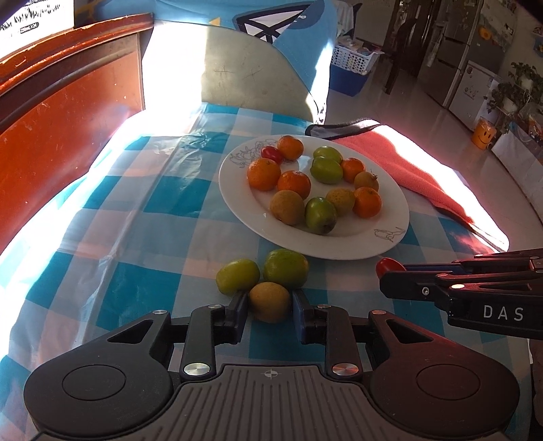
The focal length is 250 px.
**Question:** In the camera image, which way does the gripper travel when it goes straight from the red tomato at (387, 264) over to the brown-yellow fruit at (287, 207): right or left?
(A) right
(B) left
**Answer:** (B) left

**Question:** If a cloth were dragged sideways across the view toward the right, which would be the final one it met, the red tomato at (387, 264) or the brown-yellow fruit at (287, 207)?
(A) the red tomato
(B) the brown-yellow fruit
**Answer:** (A) the red tomato

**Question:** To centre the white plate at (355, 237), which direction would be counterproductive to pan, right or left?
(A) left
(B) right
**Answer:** (A) left

